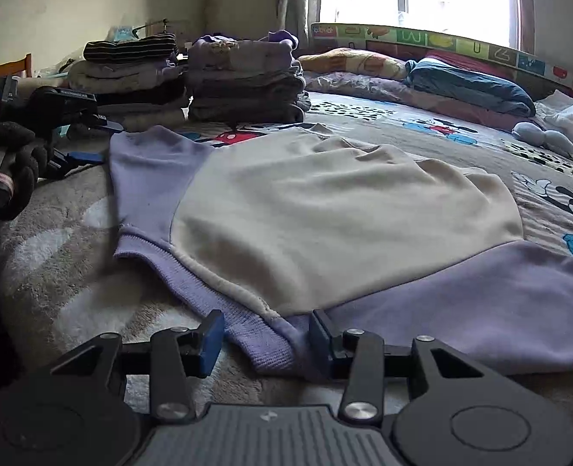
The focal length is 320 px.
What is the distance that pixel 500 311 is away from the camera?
6.08 inches

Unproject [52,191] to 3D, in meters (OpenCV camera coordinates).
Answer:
(-0.276, -0.053, 0.306)

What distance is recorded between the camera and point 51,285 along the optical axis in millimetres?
176

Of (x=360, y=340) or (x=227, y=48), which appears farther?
(x=227, y=48)

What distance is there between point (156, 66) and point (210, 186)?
44.6cm

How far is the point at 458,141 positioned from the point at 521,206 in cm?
33.7

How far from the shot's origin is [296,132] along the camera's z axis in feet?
1.577

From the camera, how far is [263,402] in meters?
0.121

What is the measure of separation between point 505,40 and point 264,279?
6.343 ft

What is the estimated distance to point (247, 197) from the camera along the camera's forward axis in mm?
273

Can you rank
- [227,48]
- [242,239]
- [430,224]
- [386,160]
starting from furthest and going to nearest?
[227,48]
[386,160]
[430,224]
[242,239]

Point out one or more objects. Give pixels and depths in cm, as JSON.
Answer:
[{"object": "sweatshirt", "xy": [313, 219], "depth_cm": 24.2}, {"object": "folded stacks", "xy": [244, 80], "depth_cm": 60.1}]

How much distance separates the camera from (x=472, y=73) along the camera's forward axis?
3.494ft

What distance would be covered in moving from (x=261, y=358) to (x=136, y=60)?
25.21 inches

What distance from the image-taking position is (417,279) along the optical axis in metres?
0.182

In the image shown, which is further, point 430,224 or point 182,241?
point 430,224

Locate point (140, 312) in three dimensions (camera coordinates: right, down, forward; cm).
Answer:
(-8.1, 4.4, 16.3)

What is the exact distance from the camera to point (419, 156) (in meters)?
0.434
